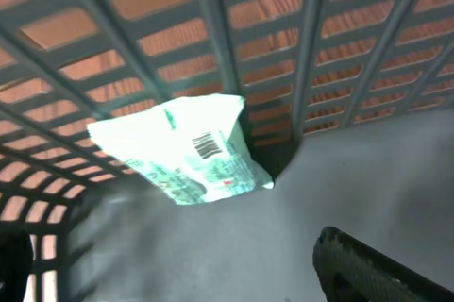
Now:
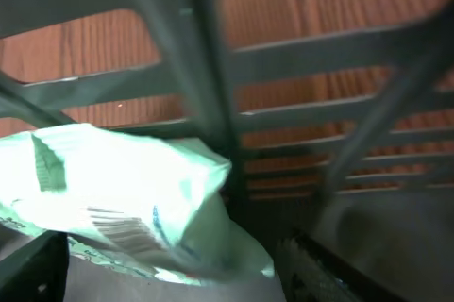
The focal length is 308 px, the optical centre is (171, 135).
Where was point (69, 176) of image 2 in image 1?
[177, 121]
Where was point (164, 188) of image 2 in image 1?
[216, 114]
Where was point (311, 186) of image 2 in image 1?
[285, 129]
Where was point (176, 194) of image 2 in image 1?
[221, 116]
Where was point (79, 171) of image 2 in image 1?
[180, 115]
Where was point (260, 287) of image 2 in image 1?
[266, 200]
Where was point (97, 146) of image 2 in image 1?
[187, 103]
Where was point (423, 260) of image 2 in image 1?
[356, 166]
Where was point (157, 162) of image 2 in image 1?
[212, 105]
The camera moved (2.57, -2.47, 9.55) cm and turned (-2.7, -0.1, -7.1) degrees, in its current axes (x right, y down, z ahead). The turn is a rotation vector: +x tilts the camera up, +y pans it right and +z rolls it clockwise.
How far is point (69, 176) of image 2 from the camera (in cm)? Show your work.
Same point in image 1: (177, 121)
Lens distortion: small
Without the rotation = (177, 121) rotated by (2.7, 0.1, 7.1) degrees = (180, 107)
Disparity in x = 180 - 69 = 111 px
Pixels from centre = 180 - 171 = 9 px
Depth = (focal length * move right - pixels from centre * move ahead) / disparity = (308 * 2.57 - 9 * 9.55) / 111 = (791.56 - 85.95) / 111 = 705.61 / 111 = 6.4 cm
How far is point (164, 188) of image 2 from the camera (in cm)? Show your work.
Same point in image 1: (216, 114)
Lens distortion: small
Without the rotation = (216, 114) rotated by (2.7, 0.1, 7.1) degrees = (220, 105)
Disparity in y = 105 - 188 = -83 px
Pixels from centre = 105 - 135 = -30 px
Depth = (focal length * move down - pixels from centre * move ahead) / disparity = (308 * (-2.47) - (-30) * 9.55) / (-83) = (-760.76 - (-286.5)) / (-83) = -474.26 / (-83) = 5.7 cm
